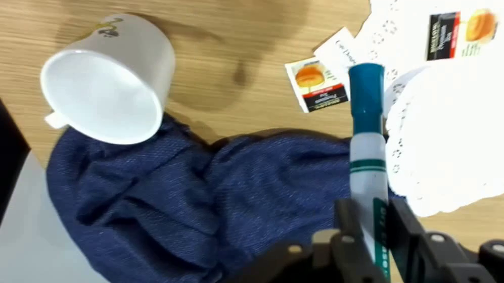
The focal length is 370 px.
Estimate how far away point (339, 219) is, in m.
0.150
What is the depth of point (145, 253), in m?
0.425
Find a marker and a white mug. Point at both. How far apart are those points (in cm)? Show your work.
Marker: pixel (367, 170), depth ~ 17.2 cm
White mug: pixel (107, 75), depth ~ 34.2 cm
Gap in the image plane ~ 23.0 cm
Depth gap = 34.2 - 17.2 = 17.0 cm
Straight-line distance = sqrt(gap in the image plane**2 + depth gap**2) = sqrt(23.0**2 + 17.0**2) = 28.6 cm
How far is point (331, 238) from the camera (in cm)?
12.8
